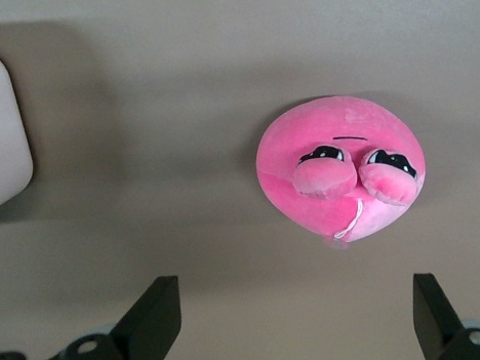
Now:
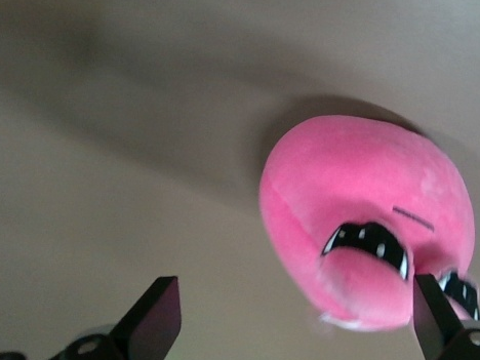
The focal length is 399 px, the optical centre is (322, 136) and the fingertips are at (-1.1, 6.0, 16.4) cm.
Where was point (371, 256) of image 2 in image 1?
[317, 158]
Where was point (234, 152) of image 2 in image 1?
[238, 177]
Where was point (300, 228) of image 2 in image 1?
[286, 183]
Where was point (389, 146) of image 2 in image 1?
[317, 107]
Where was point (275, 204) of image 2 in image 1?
[268, 181]
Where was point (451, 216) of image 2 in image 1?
[378, 129]
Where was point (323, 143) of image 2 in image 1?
[278, 128]
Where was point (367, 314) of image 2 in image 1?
[326, 187]
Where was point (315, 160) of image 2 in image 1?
[276, 139]
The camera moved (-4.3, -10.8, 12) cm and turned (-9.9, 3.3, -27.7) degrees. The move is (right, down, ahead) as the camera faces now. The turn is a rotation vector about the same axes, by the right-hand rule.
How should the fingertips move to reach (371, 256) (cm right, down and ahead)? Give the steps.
Match in image 1: (317, 158)
Lens distortion: small
Without the rotation = (317, 158) rotated by (9.9, -3.3, 27.7) degrees = (301, 81)
Parallax in y = 81 - 256 = -175 px
Pixels from centre = 81 - 136 = -55 px
Depth = (focal length × move down - pixels from centre × move ahead) / parallax = (399 × (-10.8) - (-55) × 12) / (-175) = (-4309.2 - (-660)) / (-175) = -3649.2 / (-175) = 20.9 cm
Right of the camera = (x - centre x) × depth / focal length = (371 - 322) × 20.9 / 399 = 2.6 cm
Down from the camera = (y - centre y) × depth / focal length = (256 - 136) × 20.9 / 399 = 6.3 cm
Offset = (right, down, depth) - fingertips = (2.6, 6.3, 20.9) - (-1.1, 6.0, 16.4) = (3.7, 0.3, 4.5) cm
Between the fingers? no
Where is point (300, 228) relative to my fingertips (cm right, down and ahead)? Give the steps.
Match in image 1: (286, 183)
Lens distortion: small
Without the rotation = (286, 183) rotated by (9.9, -3.3, 27.7) degrees = (262, 89)
Parallax in y = 89 - 228 = -139 px
Pixels from centre = 89 - 136 = -47 px
Depth = (focal length × move down - pixels from centre × move ahead) / parallax = (399 × (-10.8) - (-47) × 12) / (-139) = (-4309.2 - (-564)) / (-139) = -3745.2 / (-139) = 26.9 cm
Right of the camera = (x - centre x) × depth / focal length = (300 - 322) × 26.9 / 399 = -1.5 cm
Down from the camera = (y - centre y) × depth / focal length = (228 - 136) × 26.9 / 399 = 6.2 cm
Offset = (right, down, depth) - fingertips = (-1.5, 6.2, 26.9) - (-1.1, 6.0, 16.4) = (-0.4, 0.2, 10.5) cm
Between the fingers? no
